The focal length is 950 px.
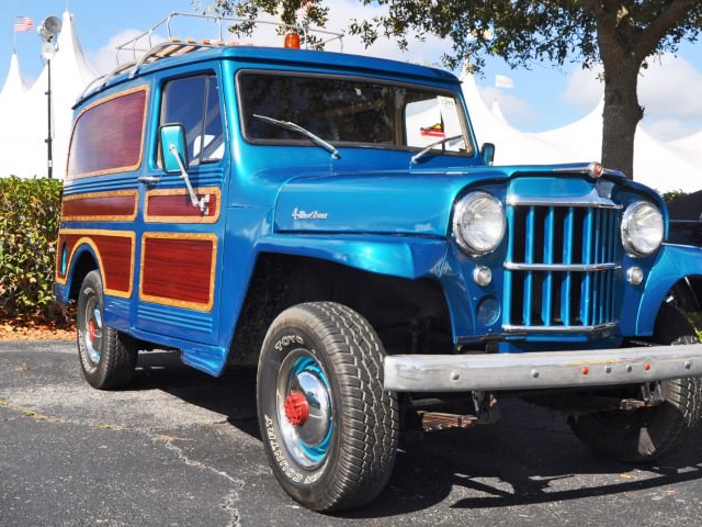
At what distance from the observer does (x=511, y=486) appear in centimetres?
440

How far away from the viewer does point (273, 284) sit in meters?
4.68

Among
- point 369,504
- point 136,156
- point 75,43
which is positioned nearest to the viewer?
point 369,504

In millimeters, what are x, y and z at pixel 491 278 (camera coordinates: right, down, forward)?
(569, 60, 3821)

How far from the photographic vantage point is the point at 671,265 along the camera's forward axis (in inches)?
168

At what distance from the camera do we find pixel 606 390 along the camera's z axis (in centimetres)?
454

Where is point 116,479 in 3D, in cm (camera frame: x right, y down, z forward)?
(-108, 99, 441)

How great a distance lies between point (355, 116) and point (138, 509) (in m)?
2.35

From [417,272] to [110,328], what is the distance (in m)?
3.38

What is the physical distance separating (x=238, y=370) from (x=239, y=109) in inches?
119

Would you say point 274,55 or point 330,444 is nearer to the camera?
point 330,444

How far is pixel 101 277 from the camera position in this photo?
6.33 m

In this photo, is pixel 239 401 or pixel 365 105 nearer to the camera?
pixel 365 105

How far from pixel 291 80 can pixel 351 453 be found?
2215mm

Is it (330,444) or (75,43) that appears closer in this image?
(330,444)

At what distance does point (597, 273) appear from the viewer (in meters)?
4.01

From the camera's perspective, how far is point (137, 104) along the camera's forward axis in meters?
5.94

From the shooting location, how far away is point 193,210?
5039 mm

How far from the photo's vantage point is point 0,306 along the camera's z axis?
390 inches

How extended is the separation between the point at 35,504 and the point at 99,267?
258cm

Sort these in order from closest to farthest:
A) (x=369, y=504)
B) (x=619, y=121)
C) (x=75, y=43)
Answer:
(x=369, y=504)
(x=619, y=121)
(x=75, y=43)

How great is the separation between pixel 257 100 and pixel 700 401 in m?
2.65

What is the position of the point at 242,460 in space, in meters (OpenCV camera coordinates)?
(-0.54, 0.98, 4.77)
